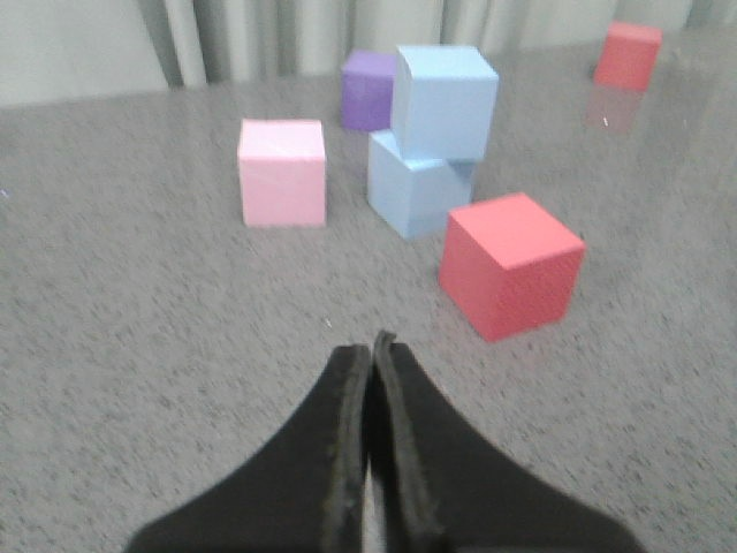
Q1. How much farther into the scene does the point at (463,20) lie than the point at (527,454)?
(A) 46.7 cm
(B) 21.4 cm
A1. A

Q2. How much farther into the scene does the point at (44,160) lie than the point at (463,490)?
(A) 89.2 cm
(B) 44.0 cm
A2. B

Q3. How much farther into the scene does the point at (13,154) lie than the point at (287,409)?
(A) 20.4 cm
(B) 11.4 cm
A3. A

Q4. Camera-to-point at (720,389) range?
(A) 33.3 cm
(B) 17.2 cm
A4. A

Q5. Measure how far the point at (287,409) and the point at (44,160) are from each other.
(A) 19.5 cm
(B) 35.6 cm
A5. B

